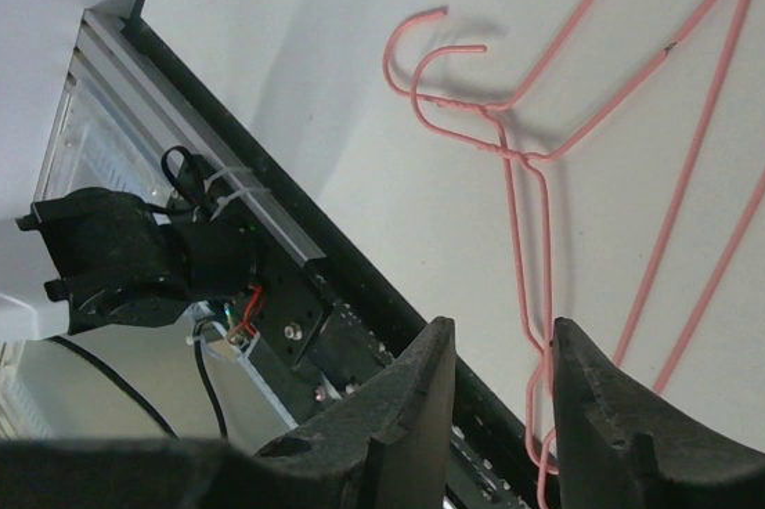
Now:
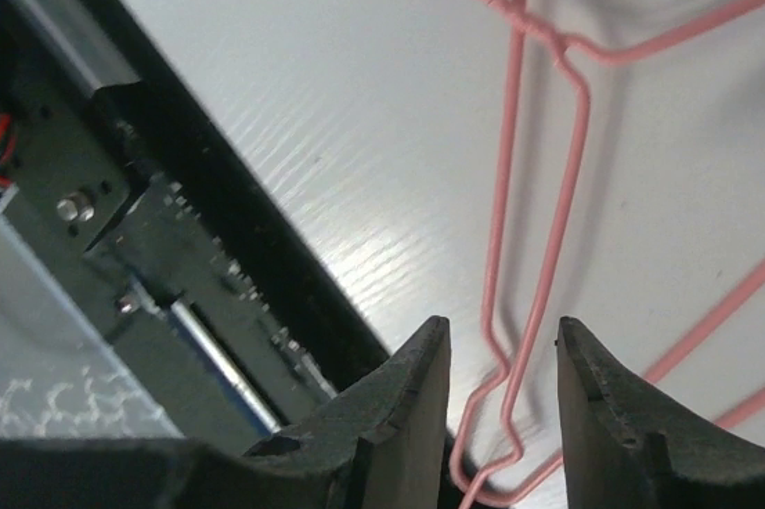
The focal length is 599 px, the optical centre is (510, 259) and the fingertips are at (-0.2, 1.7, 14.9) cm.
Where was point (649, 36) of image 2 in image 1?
[564, 142]
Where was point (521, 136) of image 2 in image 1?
[520, 212]
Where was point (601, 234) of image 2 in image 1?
[573, 254]
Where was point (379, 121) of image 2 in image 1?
[451, 230]
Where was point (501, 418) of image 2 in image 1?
[548, 399]
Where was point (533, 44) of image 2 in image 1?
[514, 164]
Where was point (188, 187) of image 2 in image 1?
[353, 306]
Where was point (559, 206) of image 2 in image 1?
[545, 241]
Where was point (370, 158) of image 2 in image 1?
[450, 253]
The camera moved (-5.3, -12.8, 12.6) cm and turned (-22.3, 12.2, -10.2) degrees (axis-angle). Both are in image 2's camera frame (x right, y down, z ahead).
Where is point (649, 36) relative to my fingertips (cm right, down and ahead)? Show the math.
Same point in image 1: (564, 142)
Lens distortion: small
With the camera's turn undone = (564, 142) rotated by (22.3, -12.2, 10.2) degrees = (480, -133)
Disparity in x = 480 - 649 = -169 px
Pixels from centre = 480 - 510 = -30 px
Depth = (focal length * move right - pixels from centre * move ahead) / disparity = (599 * (-5.3) - (-30) * 12.6) / (-169) = (-3174.7 - (-378)) / (-169) = -2796.7 / (-169) = 16.5 cm
Right of the camera = (x - centre x) * depth / focal length = (649 - 510) * 16.5 / 599 = 3.8 cm
Down from the camera = (y - centre y) * depth / focal length = (36 - 259) * 16.5 / 599 = -6.1 cm
Offset = (right, down, depth) - fingertips = (3.8, -6.1, 16.5) - (-0.2, 1.7, 14.9) = (4.0, -7.8, 1.6) cm
Between the fingers? no
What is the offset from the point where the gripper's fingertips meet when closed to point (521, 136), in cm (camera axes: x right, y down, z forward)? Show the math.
Same point in image 1: (520, 212)
Lens distortion: small
With the camera's turn undone = (520, 212) rotated by (22.3, -12.2, 10.2) degrees = (416, -56)
Disparity in y = -56 - 136 = -192 px
Pixels from centre = -56 - 259 = -315 px
Depth = (focal length * move down - pixels from centre * move ahead) / disparity = (599 * (-12.8) - (-315) * 12.6) / (-192) = (-7667.2 - (-3969)) / (-192) = -3698.2 / (-192) = 19.3 cm
Right of the camera = (x - centre x) * depth / focal length = (521 - 510) * 19.3 / 599 = 0.4 cm
Down from the camera = (y - centre y) * depth / focal length = (136 - 259) * 19.3 / 599 = -4.0 cm
Offset = (right, down, depth) - fingertips = (0.4, -4.0, 19.3) - (-0.2, 1.7, 14.9) = (0.6, -5.7, 4.4) cm
Between the fingers? no
